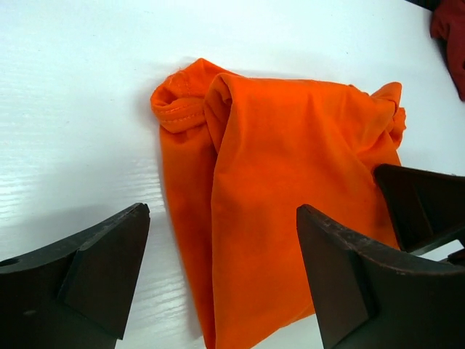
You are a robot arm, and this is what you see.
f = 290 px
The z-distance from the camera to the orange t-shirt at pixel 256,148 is 183 mm.
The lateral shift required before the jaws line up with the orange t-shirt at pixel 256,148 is 20 mm right.
